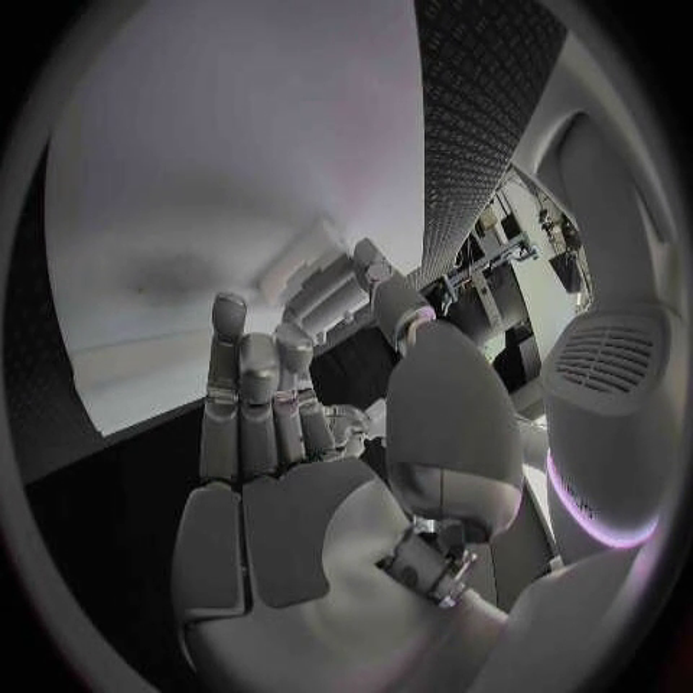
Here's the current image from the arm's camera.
More than 60mm between the camera and the spot at pixel <491, 169>?
yes
Of the spot at pixel <386, 150> and the spot at pixel <445, 251>, which has the smaller depth?
spot at pixel <386, 150>
Say the depth of the spot at pixel <347, 142>. (in mm)
62
For this image, determine the depth of the spot at pixel <482, 264>. (in mm)
1007
What's the as-the-crow-flies distance from the spot at pixel <469, 210> to the spot at pixel <491, 169>? (in mm)
79
What distance separates the spot at pixel <327, 314> from the camera? (in mm)
152
